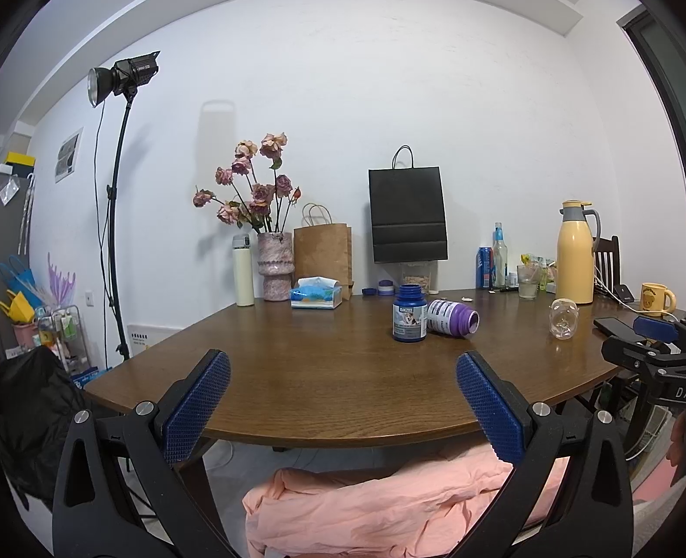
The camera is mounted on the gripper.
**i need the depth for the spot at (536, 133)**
Roughly 35.1 inches.

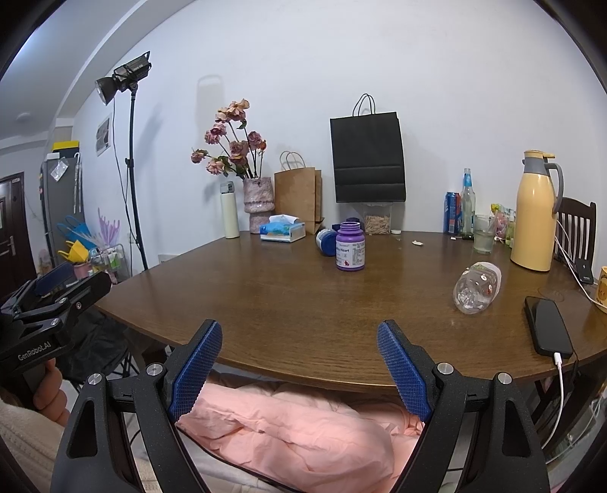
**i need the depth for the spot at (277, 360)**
Roughly 9.6 inches.

